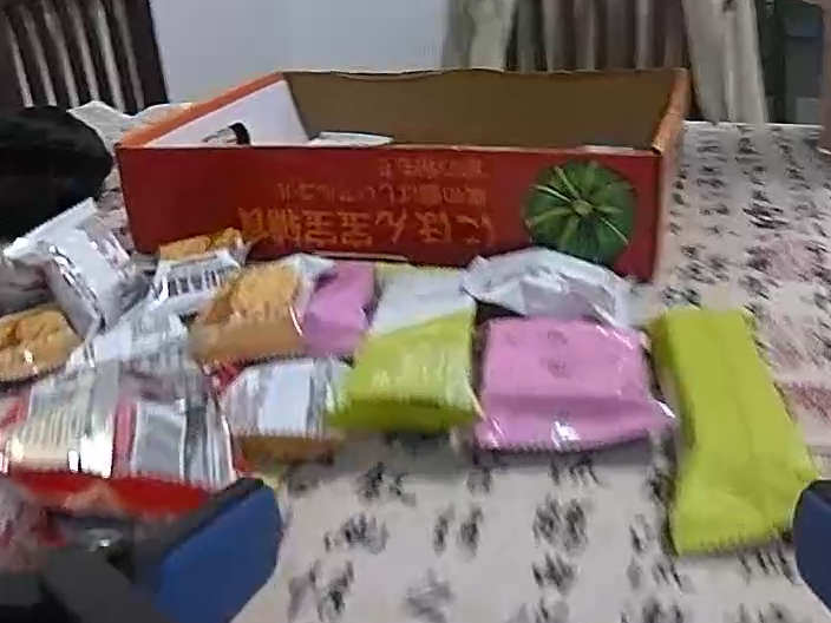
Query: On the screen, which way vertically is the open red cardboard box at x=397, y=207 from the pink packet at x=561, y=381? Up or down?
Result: up
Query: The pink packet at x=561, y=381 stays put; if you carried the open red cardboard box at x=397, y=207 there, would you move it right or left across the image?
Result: right
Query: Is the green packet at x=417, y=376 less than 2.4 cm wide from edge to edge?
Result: No.
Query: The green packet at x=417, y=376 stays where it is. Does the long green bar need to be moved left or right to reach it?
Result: left
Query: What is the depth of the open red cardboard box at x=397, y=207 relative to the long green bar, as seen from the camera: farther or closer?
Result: farther
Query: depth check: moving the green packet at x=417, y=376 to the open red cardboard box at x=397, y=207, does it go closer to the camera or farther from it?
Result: farther
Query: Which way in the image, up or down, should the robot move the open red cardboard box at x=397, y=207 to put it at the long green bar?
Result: down
